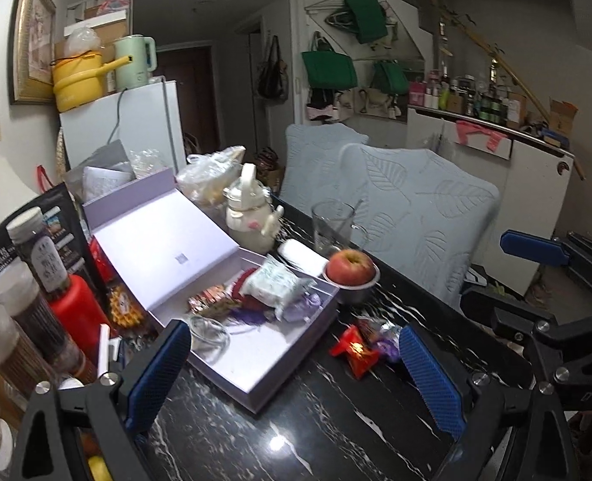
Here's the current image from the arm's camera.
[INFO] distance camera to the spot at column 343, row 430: 26.4 cm
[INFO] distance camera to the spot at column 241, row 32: 244.6 cm
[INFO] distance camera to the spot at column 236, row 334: 39.9 cm
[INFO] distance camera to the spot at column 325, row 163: 98.7 cm
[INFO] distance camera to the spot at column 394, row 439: 24.3 cm
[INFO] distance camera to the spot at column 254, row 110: 298.7 cm
